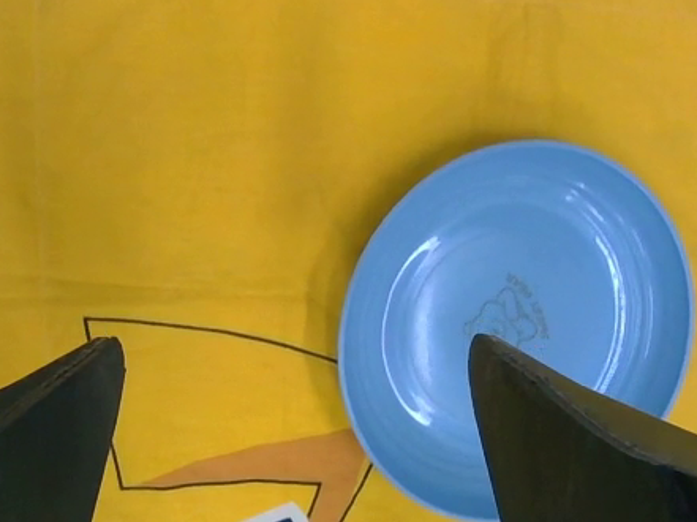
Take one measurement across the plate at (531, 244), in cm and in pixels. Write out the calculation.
Real size ~ 19.4 cm
Edge pixels: (352, 417), (669, 218)
Apparent size = sqrt((669 - 352)**2 + (417 - 218)**2) = 374 px
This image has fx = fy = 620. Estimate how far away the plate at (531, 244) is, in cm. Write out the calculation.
Depth = focal length * real size / apparent size = 620 * 19.4 / 374 = 32.2 cm
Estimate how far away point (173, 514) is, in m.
0.317
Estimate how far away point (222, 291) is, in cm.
30.4
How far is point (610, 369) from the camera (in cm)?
34.7
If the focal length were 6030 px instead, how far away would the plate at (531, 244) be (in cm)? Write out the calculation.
Depth = focal length * real size / apparent size = 6030 * 19.4 / 374 = 312.8 cm
